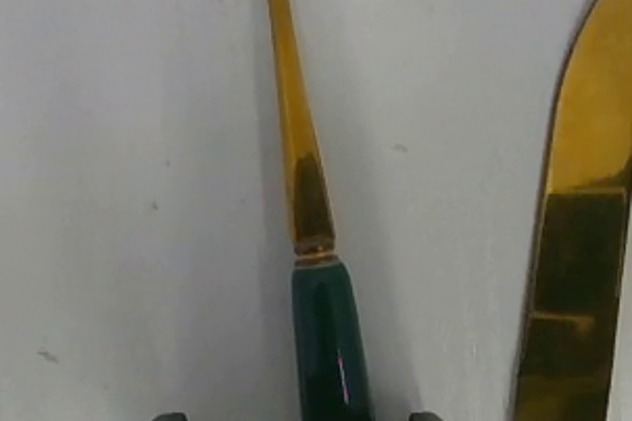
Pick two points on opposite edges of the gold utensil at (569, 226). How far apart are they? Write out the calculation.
True size ≈ 1.5 cm
Opposite edges: (536, 222), (625, 233)
Apparent size = sqrt((625 - 536)^2 + (233 - 222)^2) = 90 px
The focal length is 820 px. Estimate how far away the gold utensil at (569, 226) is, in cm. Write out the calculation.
Distance from the camera = focal length * true size / apparent size = 820 * 1.5 / 90 = 13.7 cm
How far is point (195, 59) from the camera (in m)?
0.141
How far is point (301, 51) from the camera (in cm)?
13.9
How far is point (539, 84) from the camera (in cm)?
13.8
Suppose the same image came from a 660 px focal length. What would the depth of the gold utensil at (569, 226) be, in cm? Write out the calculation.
Distance from the camera = focal length * true size / apparent size = 660 * 1.5 / 90 = 11.0 cm
